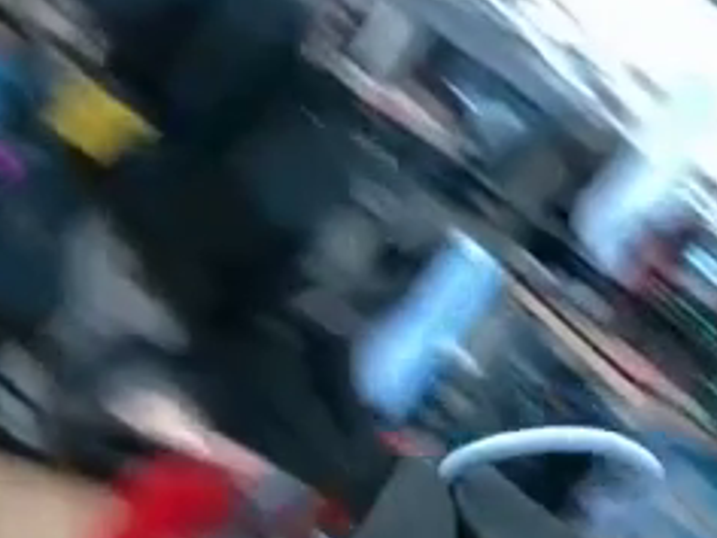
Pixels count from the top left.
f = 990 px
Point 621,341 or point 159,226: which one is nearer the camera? point 159,226
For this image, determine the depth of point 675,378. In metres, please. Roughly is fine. 4.3 m
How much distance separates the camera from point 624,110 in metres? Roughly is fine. 4.2 m
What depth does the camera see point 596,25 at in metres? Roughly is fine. 4.2 m
